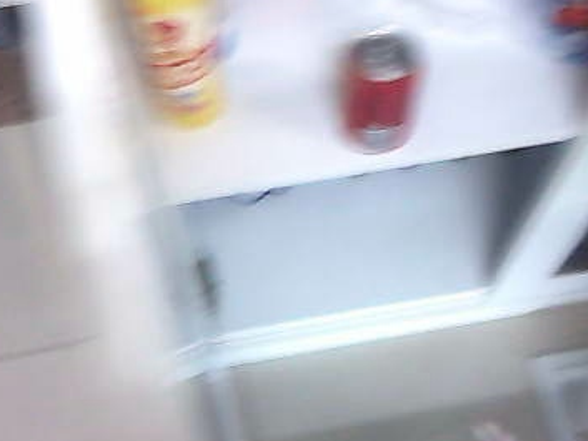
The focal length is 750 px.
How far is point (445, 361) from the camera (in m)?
1.084
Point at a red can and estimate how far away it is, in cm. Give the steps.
Position in the image: (382, 62)
Endpoints: (343, 92), (413, 92)
Apparent size = 413 - 343 = 70 px
True size ≈ 5.7 cm
Depth = focal length · true size / apparent size = 750 · 5.7 / 70 = 61.1 cm
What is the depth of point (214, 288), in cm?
100.7
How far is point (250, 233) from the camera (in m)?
1.104
